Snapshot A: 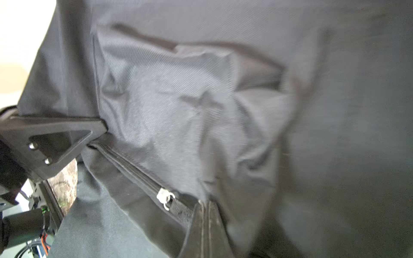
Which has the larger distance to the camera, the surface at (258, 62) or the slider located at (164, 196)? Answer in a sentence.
In this photo, of the surface at (258, 62) and the slider located at (164, 196), the more distant one is the slider located at (164, 196).
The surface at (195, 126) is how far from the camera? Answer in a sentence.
From the lens, the surface at (195, 126) is about 109 mm away.
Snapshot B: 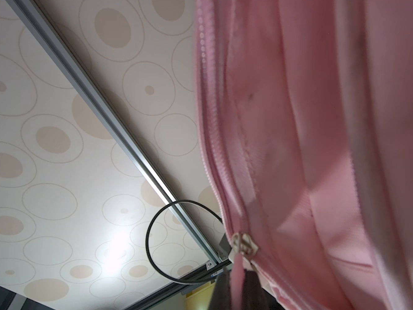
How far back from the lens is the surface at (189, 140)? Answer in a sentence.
From the lens, the surface at (189, 140) is about 530 mm away.
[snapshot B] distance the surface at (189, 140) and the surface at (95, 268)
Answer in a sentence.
Taking depth into account, the surface at (189, 140) and the surface at (95, 268) are 477 mm apart.
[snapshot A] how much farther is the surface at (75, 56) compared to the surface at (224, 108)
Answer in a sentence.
The surface at (75, 56) is farther from the camera than the surface at (224, 108) by 60 mm.
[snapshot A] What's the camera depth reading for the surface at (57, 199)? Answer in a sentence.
The estimated depth of the surface at (57, 199) from the camera is 363 mm.
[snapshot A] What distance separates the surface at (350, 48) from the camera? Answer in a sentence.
The scene depth at the surface at (350, 48) is 72 mm.
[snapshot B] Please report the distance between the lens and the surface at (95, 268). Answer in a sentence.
The z-distance from the camera to the surface at (95, 268) is 665 mm.
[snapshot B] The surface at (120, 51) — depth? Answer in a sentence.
In camera coordinates, the surface at (120, 51) has a depth of 429 mm.
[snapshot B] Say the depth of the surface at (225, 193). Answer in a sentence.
In camera coordinates, the surface at (225, 193) has a depth of 76 mm.
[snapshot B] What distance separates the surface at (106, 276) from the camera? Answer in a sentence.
In camera coordinates, the surface at (106, 276) has a depth of 688 mm.
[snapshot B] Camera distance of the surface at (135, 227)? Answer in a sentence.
Seen from the camera, the surface at (135, 227) lies at a depth of 621 mm.
